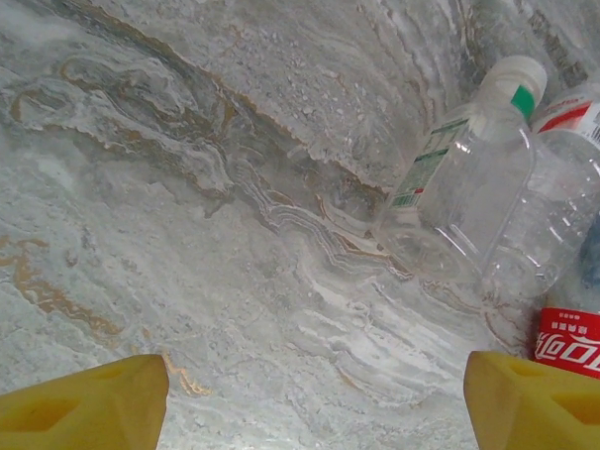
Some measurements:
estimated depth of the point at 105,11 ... 18.2 centimeters
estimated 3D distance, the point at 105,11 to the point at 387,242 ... 19.0 centimeters
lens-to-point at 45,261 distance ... 16.7 centimeters
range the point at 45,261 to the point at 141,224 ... 4.1 centimeters
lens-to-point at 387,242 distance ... 23.8 centimeters
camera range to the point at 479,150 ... 22.2 centimeters
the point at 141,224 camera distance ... 18.5 centimeters
